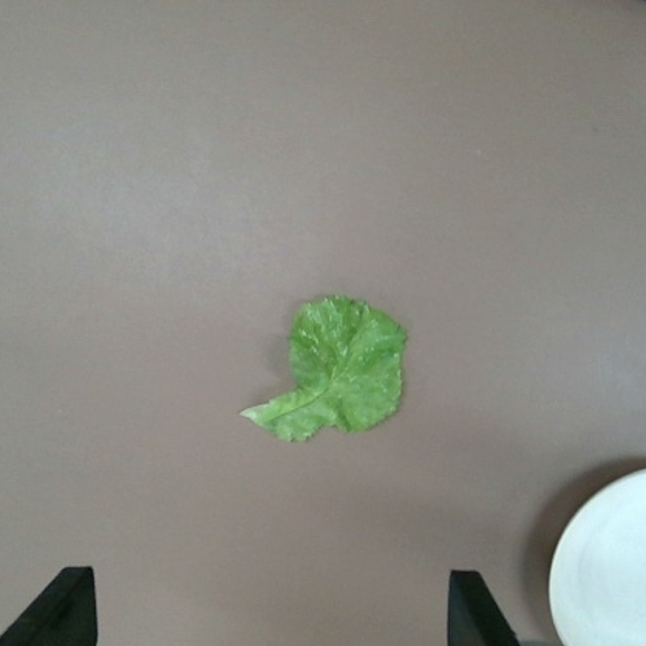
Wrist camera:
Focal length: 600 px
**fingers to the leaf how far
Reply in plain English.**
The gap between the jaw tips and the leaf is about 413 millimetres.

